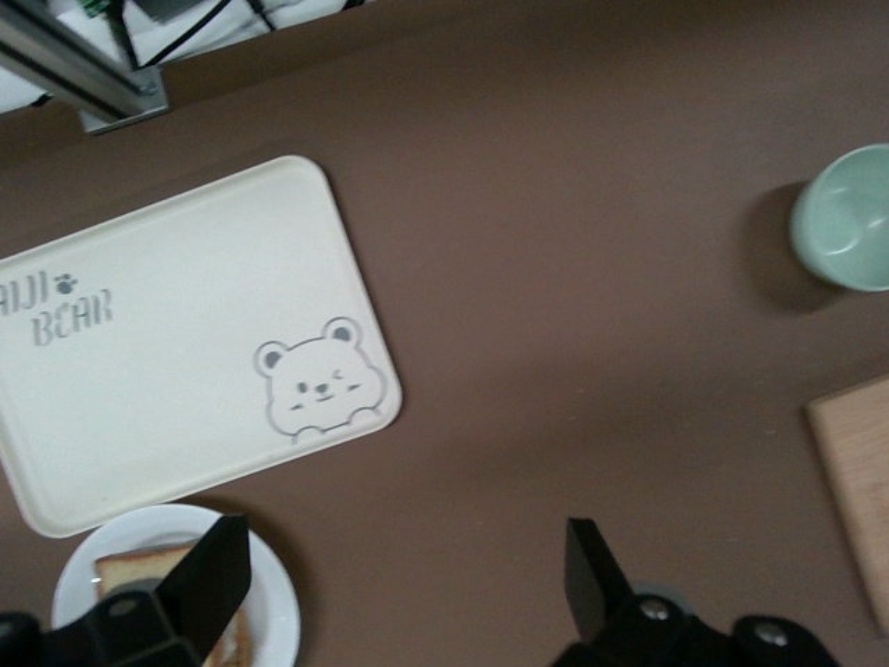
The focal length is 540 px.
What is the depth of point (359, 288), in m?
0.503
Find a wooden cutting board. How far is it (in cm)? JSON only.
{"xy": [850, 420], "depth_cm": 49.0}
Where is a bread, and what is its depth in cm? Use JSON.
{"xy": [140, 569], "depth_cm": 49.1}
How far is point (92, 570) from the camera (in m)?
0.493
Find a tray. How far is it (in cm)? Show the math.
Pixel: (192, 343)
Endpoints: (126, 215), (222, 482)
Size in the image = sqrt((222 - 126)^2 + (482 - 215)^2) = 284 px
Physical size: about 27.2 cm
Depth = focal length * physical size / size in the image = 540 * 27.2 / 284 = 51.7 cm
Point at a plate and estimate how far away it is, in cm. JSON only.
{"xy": [161, 524], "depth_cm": 49.6}
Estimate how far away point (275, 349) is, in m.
0.510
